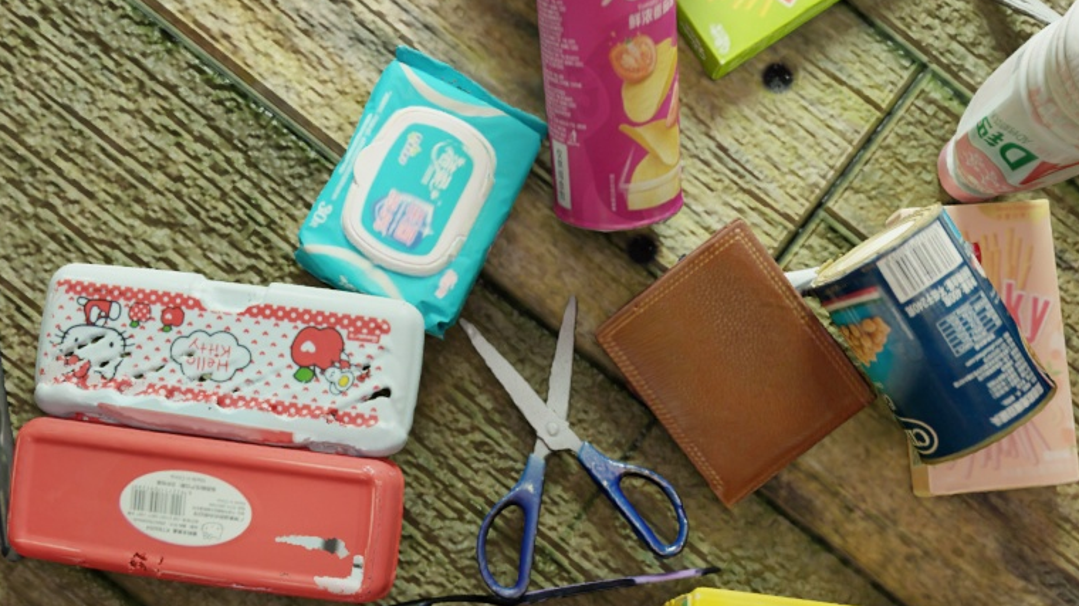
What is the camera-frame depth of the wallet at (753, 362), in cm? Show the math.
Edges: (664, 274), (803, 454)
Actual span parallel to the image plane ≈ 12.0 cm
Apparent span = √((803 - 664)² + (454 - 274)²) = 227 px
Focal length ≈ 1300 px
Depth = focal length × actual span / apparent span = 1300 × 12.0 / 227 = 68.7 cm
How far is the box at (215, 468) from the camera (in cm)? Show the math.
Edges: (14, 442), (404, 489)
Actual span parallel to the image plane ≈ 19.7 cm
Apparent span = √((404 - 14)² + (489 - 442)²) = 393 px
Depth = focal length × actual span / apparent span = 1300 × 19.7 / 393 = 65.2 cm
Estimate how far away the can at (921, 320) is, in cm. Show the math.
Edges: (868, 238), (990, 445)
Actual span parallel to the image plane ≈ 12.0 cm
Apparent span = √((990 - 868)² + (445 - 238)²) = 240 px
Depth = focal length × actual span / apparent span = 1300 × 12.0 / 240 = 65.0 cm
